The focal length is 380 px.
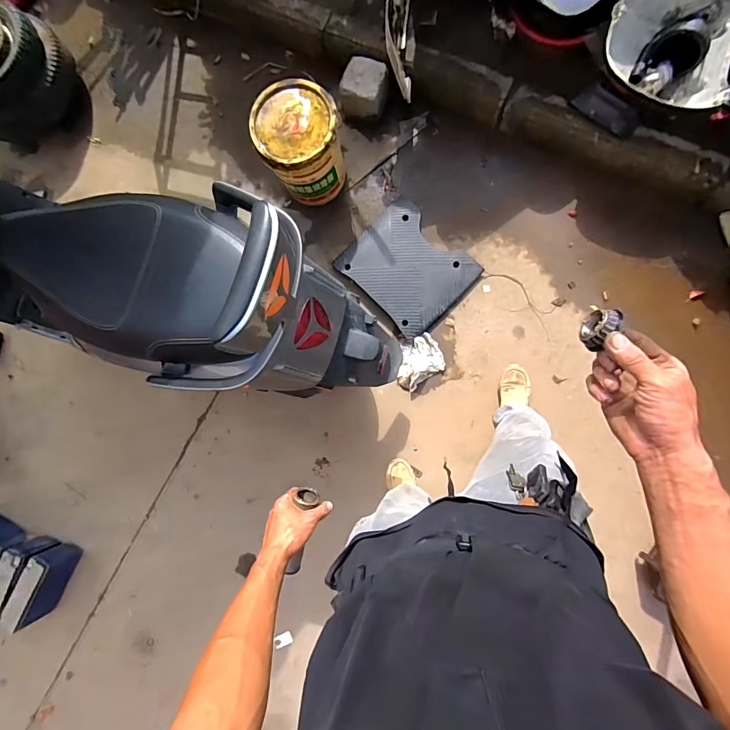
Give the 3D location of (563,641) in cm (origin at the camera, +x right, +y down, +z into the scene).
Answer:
(15.4, 21.5, 29.6)

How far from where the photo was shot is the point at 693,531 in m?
0.350

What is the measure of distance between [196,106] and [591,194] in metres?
1.725

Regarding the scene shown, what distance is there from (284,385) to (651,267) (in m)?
1.456

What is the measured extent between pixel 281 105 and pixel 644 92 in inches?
48.43

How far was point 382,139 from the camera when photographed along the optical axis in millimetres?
1608

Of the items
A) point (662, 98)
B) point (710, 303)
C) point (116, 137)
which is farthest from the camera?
point (116, 137)

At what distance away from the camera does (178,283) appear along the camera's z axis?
0.765 m

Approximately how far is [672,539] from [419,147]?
1.615 metres

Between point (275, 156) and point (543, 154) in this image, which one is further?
point (543, 154)

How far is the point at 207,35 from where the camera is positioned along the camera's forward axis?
170.5 centimetres

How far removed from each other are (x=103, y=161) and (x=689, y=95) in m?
2.292

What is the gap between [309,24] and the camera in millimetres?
1554

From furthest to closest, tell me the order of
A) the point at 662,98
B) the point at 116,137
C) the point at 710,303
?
the point at 116,137
the point at 710,303
the point at 662,98

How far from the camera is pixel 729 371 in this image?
135.7 cm

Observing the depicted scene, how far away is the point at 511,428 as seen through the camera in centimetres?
80.9

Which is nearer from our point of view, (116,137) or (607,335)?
(607,335)

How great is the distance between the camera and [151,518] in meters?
1.654

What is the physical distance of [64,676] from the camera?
1.791 meters

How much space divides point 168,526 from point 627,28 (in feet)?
8.384

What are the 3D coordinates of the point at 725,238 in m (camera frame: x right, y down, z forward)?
(1.282, -0.449, 1.359)

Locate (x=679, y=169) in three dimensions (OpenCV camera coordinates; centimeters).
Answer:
(109.9, -68.1, 133.2)

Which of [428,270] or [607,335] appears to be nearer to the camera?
[607,335]
